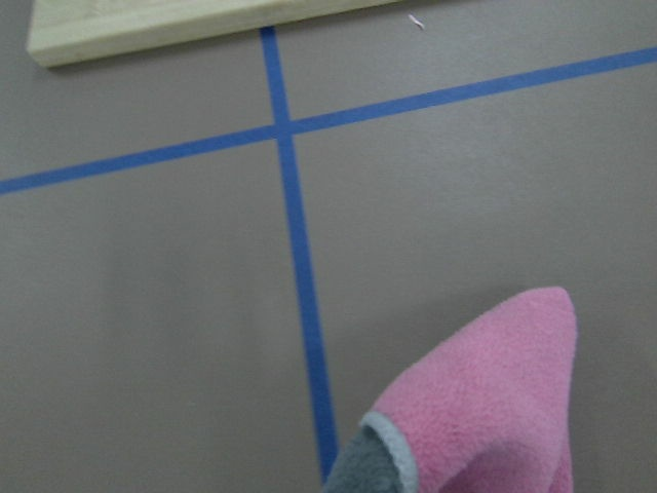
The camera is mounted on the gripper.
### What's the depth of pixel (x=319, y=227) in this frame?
10.3 inches

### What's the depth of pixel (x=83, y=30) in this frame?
12.5 inches

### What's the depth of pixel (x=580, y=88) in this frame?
10.7 inches

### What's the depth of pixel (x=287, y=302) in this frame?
9.9 inches

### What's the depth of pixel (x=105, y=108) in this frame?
12.3 inches

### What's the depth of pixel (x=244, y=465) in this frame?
8.9 inches

